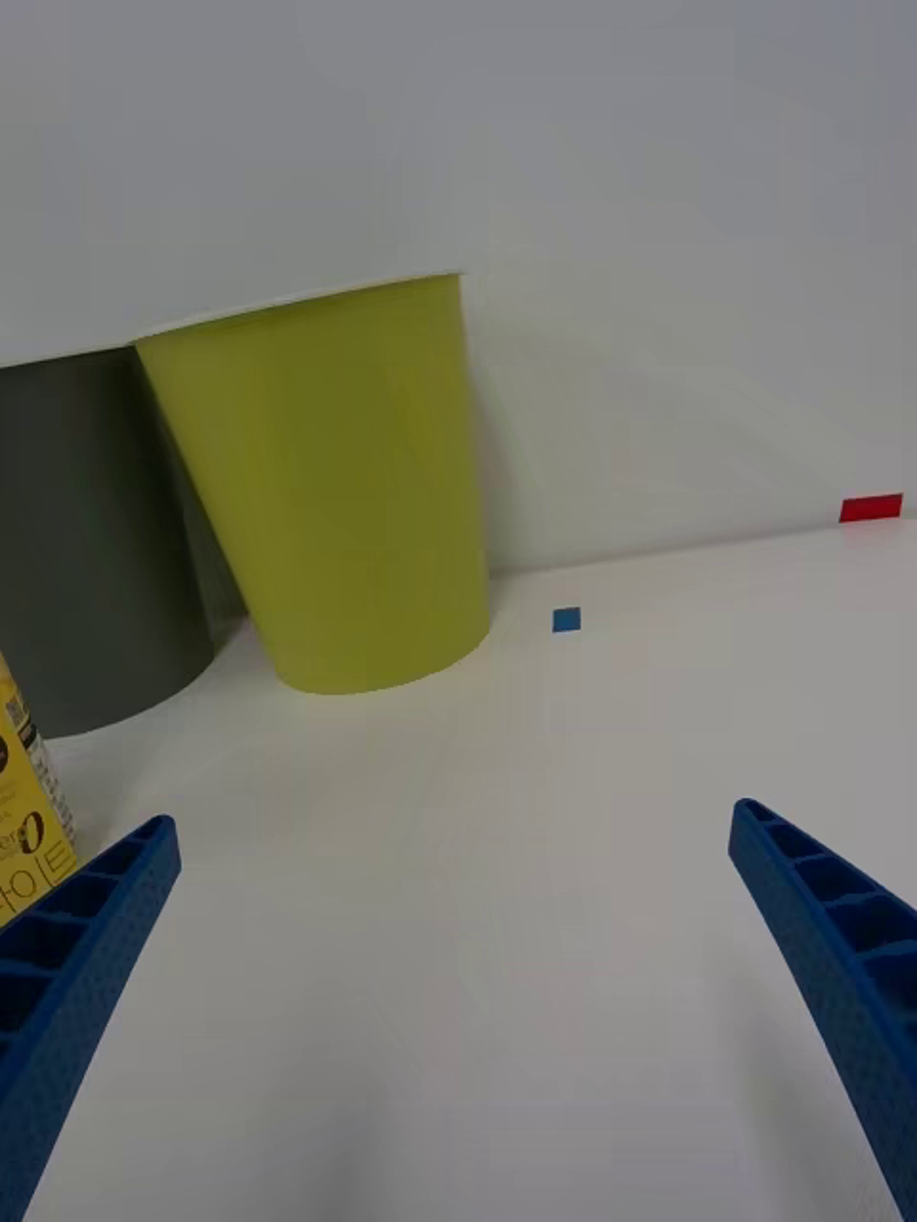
Question: Measure the width of the light green bin at (346, 489) from the image.
A: 7 inches
B: 3 inches
C: 1 inch
D: 2 inches
Answer: A

